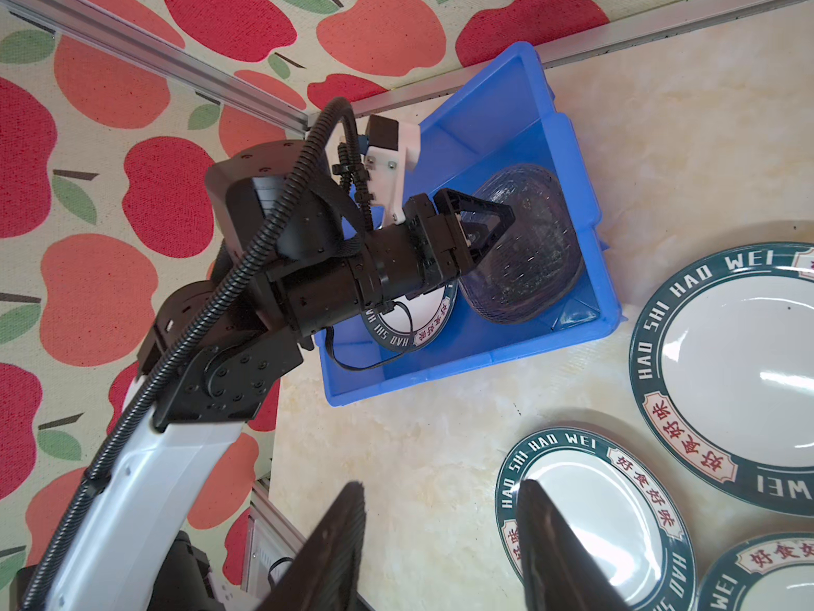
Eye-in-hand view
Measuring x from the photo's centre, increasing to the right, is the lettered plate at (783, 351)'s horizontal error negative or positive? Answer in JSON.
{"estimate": "positive"}
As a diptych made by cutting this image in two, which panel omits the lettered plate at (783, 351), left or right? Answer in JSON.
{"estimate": "left"}
